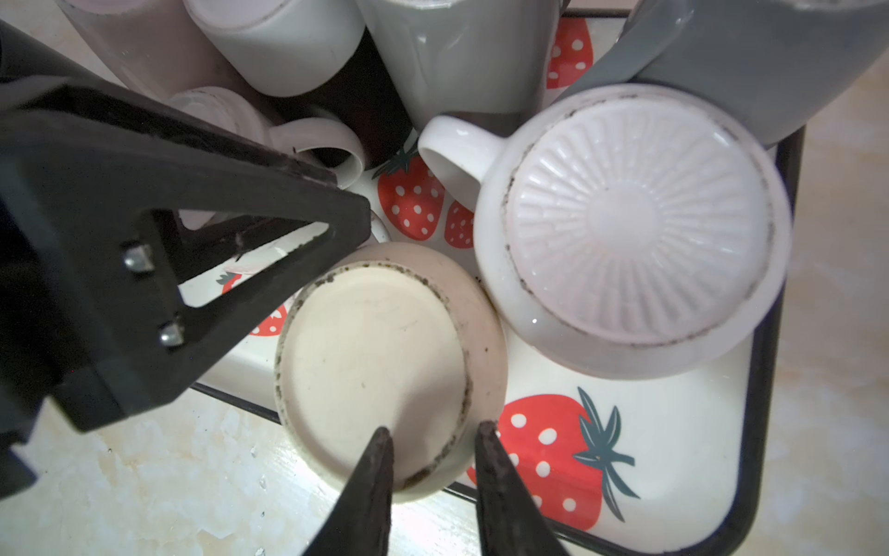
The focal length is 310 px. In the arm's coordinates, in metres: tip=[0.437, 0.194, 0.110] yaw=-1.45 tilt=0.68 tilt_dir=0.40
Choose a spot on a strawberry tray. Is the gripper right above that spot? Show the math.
Strawberry tray: at (683, 433)
Spot straight below the gripper: (428, 442)
Error right in the picture ≈ 0.113 m
Error up in the picture ≈ -0.019 m (measured parallel to the ground, though from here the point appears above the landing spot)
Picture right, in the arm's axes = (cos(yaw), sin(yaw)) = (cos(-1.45), sin(-1.45)) = (0.121, -0.993)
Picture up, in the arm's axes = (-sin(yaw), cos(yaw)) = (0.993, 0.121)
Move = error right × picture right + error up × picture up = 0.113 × (0.121, -0.993) + (-0.019) × (0.993, 0.121) = (-0.005, -0.115) m
Goal = tip + move = (0.437, 0.194) + (-0.005, -0.115) = (0.432, 0.079) m
Length of the move = √((-0.005)² + (-0.115)²) = 0.115 m
Lined up (within 0.02 m)? 0.115 ≥ 0.02, so no
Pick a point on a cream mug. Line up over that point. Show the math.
Cream mug: at (375, 366)
Spot straight below the gripper: (428, 442)
Error right in the picture ≈ -0.018 m
Error up in the picture ≈ 0.020 m
Picture right, in the arm's axes = (cos(yaw), sin(yaw)) = (cos(-1.45), sin(-1.45)) = (0.121, -0.993)
Picture up, in the arm's axes = (-sin(yaw), cos(yaw)) = (0.993, 0.121)
Move = error right × picture right + error up × picture up = -0.018 × (0.121, -0.993) + 0.020 × (0.993, 0.121) = (0.018, 0.020) m
Goal = tip + move = (0.437, 0.194) + (0.018, 0.020) = (0.455, 0.214) m
Length of the move = √(0.018² + 0.020²) = 0.027 m
Lined up before moving (within 0.02 m)? 0.027 ≥ 0.02, so no
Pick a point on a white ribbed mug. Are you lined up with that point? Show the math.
White ribbed mug: at (635, 217)
Spot straight below the gripper: (428, 442)
Error right in the picture ≈ 0.064 m
Error up in the picture ≈ 0.063 m
Picture right, in the arm's axes = (cos(yaw), sin(yaw)) = (cos(-1.45), sin(-1.45)) = (0.121, -0.993)
Picture up, in the arm's axes = (-sin(yaw), cos(yaw)) = (0.993, 0.121)
Move = error right × picture right + error up × picture up = 0.064 × (0.121, -0.993) + 0.063 × (0.993, 0.121) = (0.070, -0.056) m
Goal = tip + move = (0.437, 0.194) + (0.070, -0.056) = (0.507, 0.138) m
Length of the move = √(0.070² + (-0.056)²) = 0.090 m
Lined up (within 0.02 m)? 0.090 ≥ 0.02, so no
